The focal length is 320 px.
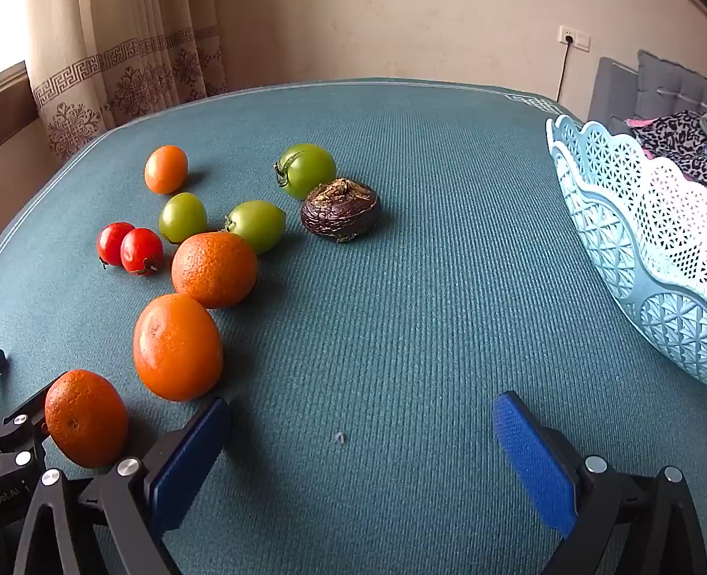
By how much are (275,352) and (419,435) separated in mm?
65

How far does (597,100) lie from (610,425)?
67.16 inches

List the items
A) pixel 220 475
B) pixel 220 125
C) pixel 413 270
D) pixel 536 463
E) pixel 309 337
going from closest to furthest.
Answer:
pixel 536 463
pixel 220 475
pixel 309 337
pixel 413 270
pixel 220 125

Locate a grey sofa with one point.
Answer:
(679, 90)

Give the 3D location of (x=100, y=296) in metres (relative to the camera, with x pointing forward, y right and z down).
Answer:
(0.151, -0.153, 0.003)

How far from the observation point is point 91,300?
5.89 inches

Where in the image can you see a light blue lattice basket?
(668,274)

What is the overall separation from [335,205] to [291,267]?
3.7 cm

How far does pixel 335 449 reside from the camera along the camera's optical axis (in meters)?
0.100

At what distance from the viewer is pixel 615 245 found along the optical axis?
0.084m

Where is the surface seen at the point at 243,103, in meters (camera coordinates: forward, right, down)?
(0.372, -0.150, -0.253)

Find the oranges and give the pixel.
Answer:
(86, 416)

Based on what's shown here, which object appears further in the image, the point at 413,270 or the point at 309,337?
the point at 413,270

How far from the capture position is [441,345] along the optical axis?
12.5 centimetres

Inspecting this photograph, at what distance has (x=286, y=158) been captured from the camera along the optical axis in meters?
0.178

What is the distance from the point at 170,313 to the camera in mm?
102

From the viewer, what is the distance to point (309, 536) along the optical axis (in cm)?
8.0

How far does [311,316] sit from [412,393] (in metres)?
0.054

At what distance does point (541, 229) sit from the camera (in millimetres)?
169

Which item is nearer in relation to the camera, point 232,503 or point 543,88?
point 232,503
